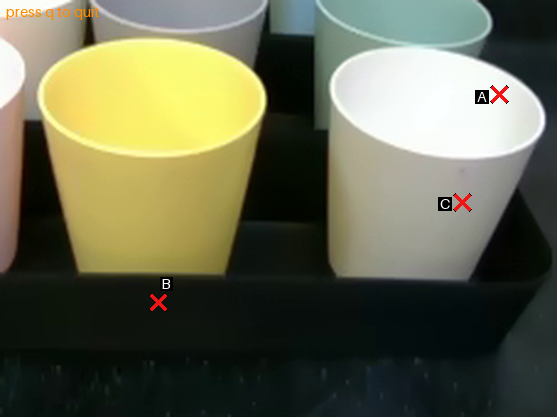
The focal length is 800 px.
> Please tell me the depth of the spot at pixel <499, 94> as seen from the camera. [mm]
309 mm
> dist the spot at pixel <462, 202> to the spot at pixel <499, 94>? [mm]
56 mm
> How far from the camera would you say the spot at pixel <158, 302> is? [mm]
286 mm
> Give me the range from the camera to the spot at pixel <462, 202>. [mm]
278 mm
